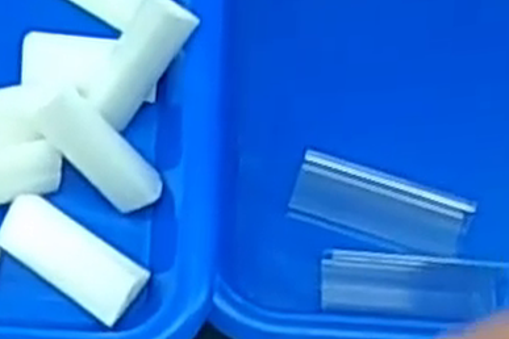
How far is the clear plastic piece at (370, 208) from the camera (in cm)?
32.3
